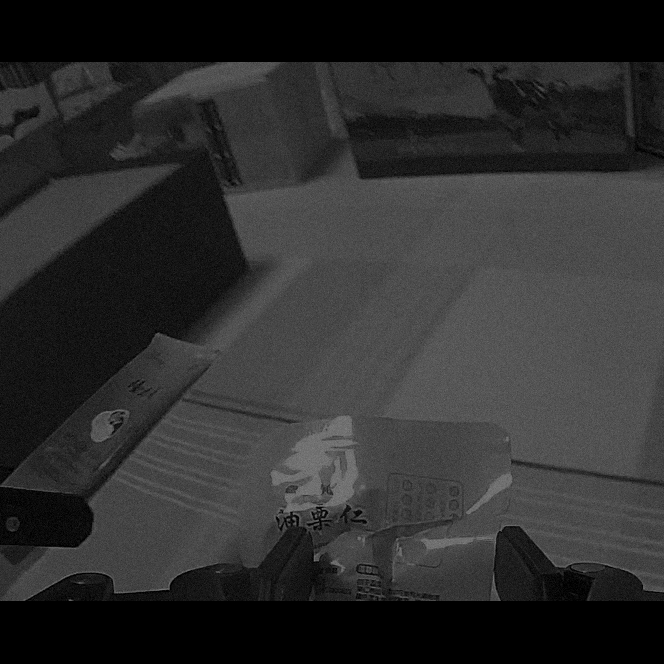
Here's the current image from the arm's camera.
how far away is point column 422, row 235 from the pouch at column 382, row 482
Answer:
About 15.1 in.
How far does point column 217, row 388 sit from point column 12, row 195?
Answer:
About 45.7 in.
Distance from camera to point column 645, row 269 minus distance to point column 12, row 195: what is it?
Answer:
About -35.3 in.
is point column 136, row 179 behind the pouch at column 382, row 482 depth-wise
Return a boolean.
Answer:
True
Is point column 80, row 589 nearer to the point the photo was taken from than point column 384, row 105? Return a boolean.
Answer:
True
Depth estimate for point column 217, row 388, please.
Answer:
About 16.5 in.
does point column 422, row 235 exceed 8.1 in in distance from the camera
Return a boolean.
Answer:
True
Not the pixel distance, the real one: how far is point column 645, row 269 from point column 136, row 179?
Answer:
About 17.2 in.
